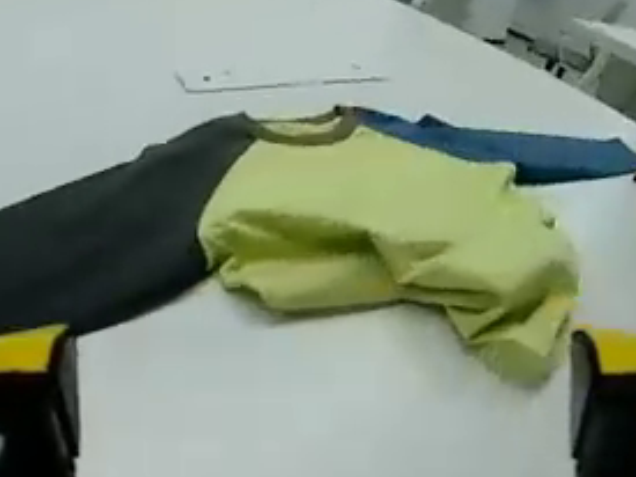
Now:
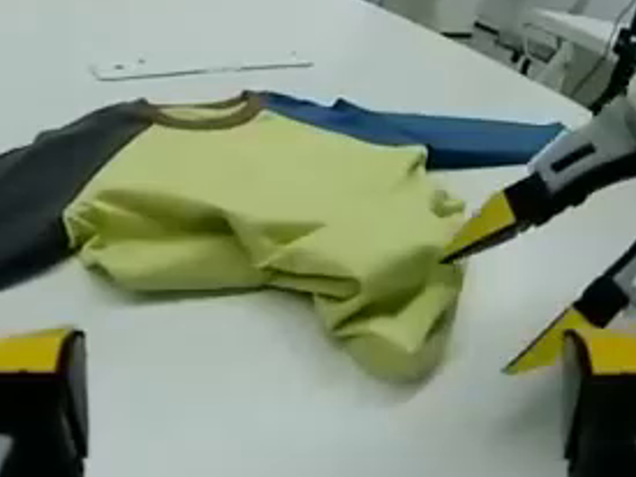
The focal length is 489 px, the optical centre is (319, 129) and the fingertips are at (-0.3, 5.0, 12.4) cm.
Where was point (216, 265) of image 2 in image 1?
[359, 282]
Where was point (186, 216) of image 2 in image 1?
[322, 235]
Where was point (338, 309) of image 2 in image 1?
[476, 320]
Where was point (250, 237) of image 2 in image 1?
[392, 254]
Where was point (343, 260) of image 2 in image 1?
[483, 274]
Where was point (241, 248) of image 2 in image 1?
[382, 265]
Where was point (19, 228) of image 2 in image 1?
[152, 250]
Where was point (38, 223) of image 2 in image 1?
[172, 245]
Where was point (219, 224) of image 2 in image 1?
[358, 242]
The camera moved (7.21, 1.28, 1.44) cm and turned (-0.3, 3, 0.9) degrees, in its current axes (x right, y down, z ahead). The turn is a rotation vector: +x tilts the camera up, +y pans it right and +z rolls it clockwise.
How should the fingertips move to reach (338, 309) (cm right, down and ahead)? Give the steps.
Match in image 1: (476, 320)
Lens distortion: too large to triangulate
Depth by eye ≈ 25.9 cm
Right of the camera ≈ 1.1 cm
Down from the camera ≈ 10.0 cm
From the fingertips = (right, down, depth) - fingertips = (1.1, 10.0, 25.9) - (-0.3, 5.0, 12.4) = (1.4, 5.0, 13.5) cm
Would closing now pinch that exact spot? no
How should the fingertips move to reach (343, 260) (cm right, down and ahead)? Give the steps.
Match in image 1: (483, 274)
Lens distortion: too large to triangulate
Depth by eye ≈ 25.9 cm
Right of the camera ≈ 1.3 cm
Down from the camera ≈ 7.1 cm
From the fingertips = (right, down, depth) - fingertips = (1.3, 7.1, 25.9) - (-0.3, 5.0, 12.4) = (1.6, 2.1, 13.5) cm
Would closing now pinch that exact spot? no
